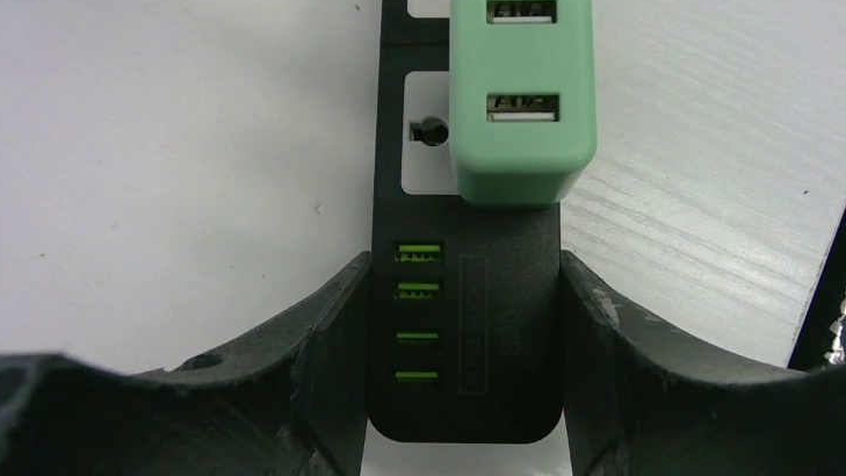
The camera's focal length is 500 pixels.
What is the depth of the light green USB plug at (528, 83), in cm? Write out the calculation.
True span ≈ 2.4 cm
Endpoints: (450, 83), (593, 83)
Apparent span = 593 - 450 = 143 px
Depth = focal length · true span / apparent span = 500 · 2.4 / 143 = 8.4 cm
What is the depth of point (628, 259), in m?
0.156
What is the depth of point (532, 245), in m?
0.127
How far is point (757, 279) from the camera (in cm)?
15.4
